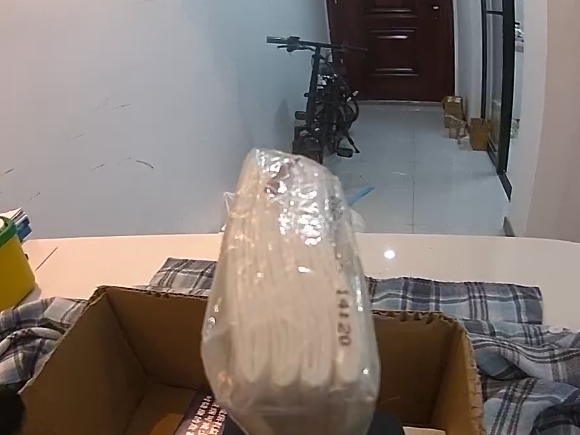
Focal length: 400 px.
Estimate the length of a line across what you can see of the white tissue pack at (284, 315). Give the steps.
True size ≈ 2.6 cm
Edge pixels: (209, 299), (375, 335)
Apparent size = sqrt((375 - 209)^2 + (335 - 299)^2) = 170 px
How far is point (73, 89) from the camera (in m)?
0.797
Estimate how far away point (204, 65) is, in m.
1.392
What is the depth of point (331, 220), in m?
0.067
